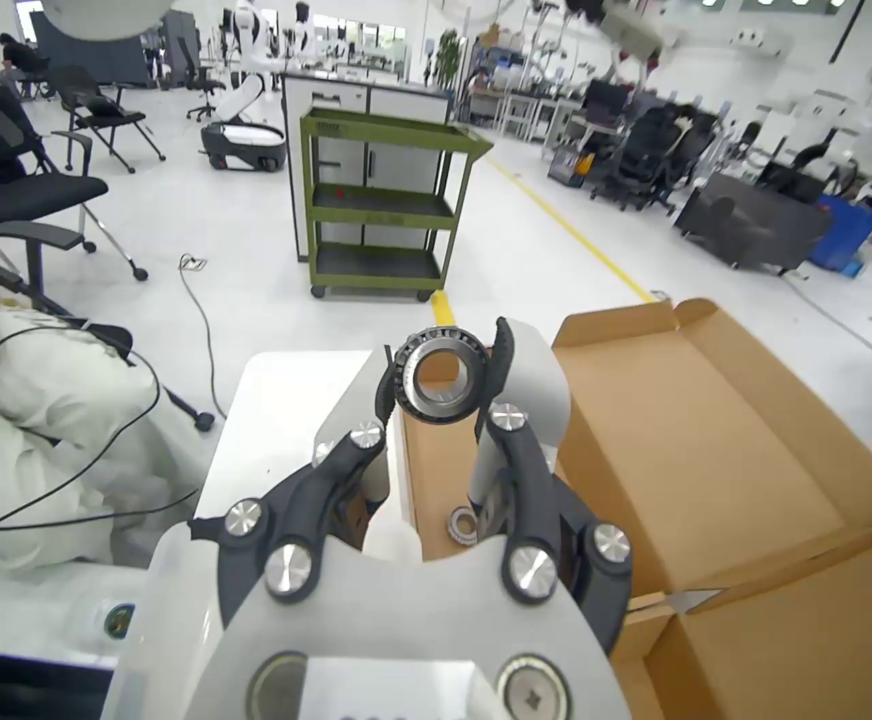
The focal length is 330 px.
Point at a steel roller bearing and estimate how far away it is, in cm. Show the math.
Pixel: (443, 406)
Opposite edges: (433, 423), (446, 327)
Size in pixels = sqrt((446 - 433)^2 + (423 - 327)^2) = 97 px
Actual size: about 3.6 cm
Depth = focal length * actual size / size in pixels = 330 * 3.6 / 97 = 12.2 cm
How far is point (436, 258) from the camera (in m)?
1.770
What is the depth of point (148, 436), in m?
0.587
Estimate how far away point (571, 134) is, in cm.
367.9
